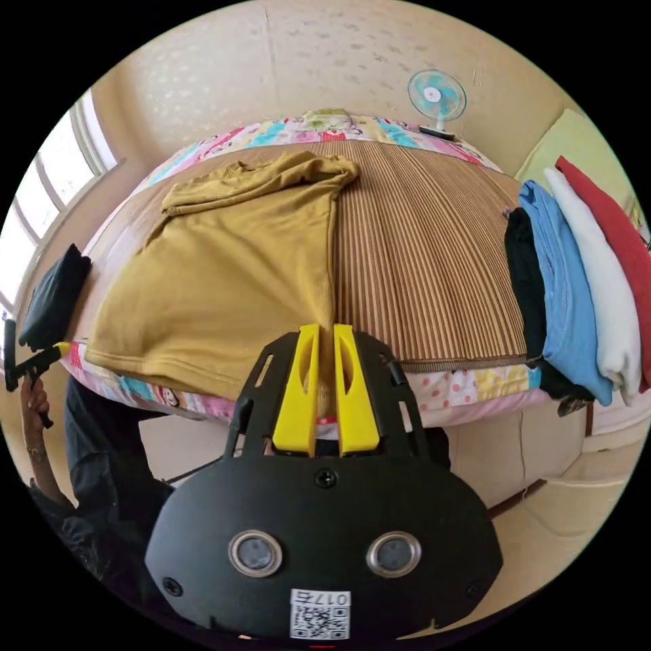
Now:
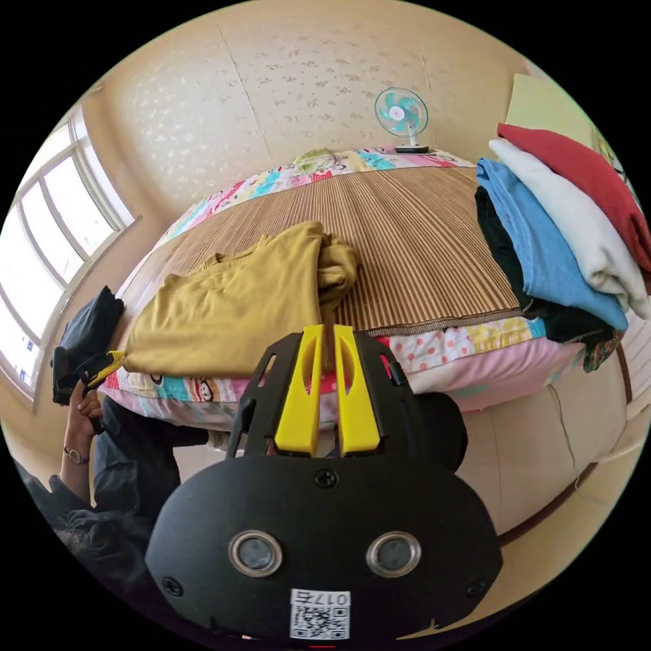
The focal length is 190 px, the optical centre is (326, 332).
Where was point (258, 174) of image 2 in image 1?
[261, 123]
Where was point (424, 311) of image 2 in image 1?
[437, 344]
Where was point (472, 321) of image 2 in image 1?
[481, 364]
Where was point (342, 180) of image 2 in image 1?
[357, 146]
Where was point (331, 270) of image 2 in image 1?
moved
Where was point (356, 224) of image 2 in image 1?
[370, 203]
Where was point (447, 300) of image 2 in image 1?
[463, 333]
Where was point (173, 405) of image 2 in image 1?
[137, 397]
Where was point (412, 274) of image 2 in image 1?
[431, 290]
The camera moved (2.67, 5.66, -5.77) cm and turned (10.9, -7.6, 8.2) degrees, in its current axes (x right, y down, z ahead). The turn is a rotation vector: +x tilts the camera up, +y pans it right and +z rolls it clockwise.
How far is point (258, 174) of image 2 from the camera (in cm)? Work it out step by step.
Same point in image 1: (261, 123)
Lens distortion: too large to triangulate
Estimated depth ≈ 114.0 cm
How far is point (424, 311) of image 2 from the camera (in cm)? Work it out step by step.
Same point in image 1: (437, 344)
Lens distortion: too large to triangulate
Estimated depth ≈ 23.3 cm
